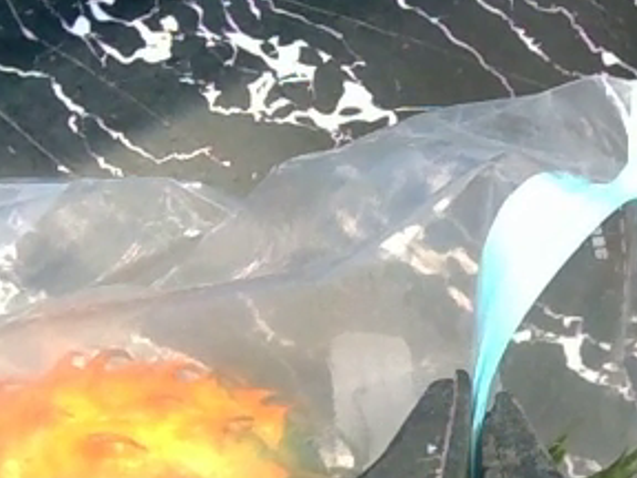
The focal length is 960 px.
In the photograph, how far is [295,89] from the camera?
1.323 ft

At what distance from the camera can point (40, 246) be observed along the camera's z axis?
0.36 m

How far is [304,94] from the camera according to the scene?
0.40 metres

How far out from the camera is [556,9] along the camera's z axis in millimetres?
439

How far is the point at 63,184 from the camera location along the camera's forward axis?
37.1cm

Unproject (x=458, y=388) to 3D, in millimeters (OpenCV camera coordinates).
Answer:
(21, 22, 140)

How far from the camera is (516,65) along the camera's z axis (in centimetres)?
42.1

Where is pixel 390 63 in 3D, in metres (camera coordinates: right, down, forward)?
(0.032, -0.075, 0.414)

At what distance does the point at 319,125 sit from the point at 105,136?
8.2 cm

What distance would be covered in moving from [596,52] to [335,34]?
0.393 feet

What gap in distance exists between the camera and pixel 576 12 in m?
0.44

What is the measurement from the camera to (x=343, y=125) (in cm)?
39.7

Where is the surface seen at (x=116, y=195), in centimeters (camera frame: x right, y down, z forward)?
(-7.1, -1.5, 36.9)

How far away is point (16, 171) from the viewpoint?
37.3cm

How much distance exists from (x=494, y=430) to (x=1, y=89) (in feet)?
1.02
